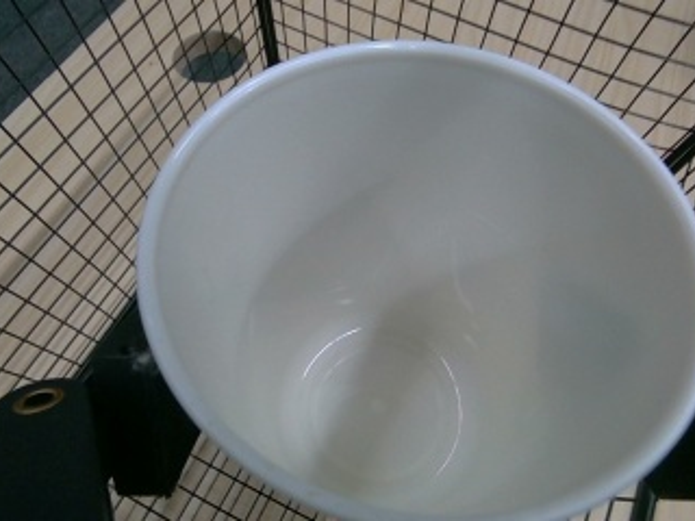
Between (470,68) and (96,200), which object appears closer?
(470,68)

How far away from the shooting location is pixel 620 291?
63 mm

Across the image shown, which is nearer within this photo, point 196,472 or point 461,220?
point 461,220

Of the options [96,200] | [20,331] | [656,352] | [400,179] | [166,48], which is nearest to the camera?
[656,352]

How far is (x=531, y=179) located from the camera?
0.236 feet

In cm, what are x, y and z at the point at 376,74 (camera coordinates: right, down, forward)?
(0.4, -2.6, 6.6)

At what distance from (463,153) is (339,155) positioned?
0.020 metres

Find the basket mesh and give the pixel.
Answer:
[7,218]

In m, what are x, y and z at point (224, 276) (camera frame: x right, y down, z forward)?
(-0.019, 0.002, 0.071)

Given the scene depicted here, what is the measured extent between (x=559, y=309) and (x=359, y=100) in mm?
46

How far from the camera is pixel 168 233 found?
0.054 m

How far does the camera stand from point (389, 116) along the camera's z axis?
72 millimetres

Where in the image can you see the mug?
(433, 285)

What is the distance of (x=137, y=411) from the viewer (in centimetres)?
6.8

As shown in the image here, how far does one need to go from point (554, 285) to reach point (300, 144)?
0.153ft

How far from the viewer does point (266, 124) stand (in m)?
0.065

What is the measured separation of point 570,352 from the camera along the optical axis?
74 mm

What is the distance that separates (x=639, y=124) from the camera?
303 millimetres

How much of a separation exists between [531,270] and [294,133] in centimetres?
4.6
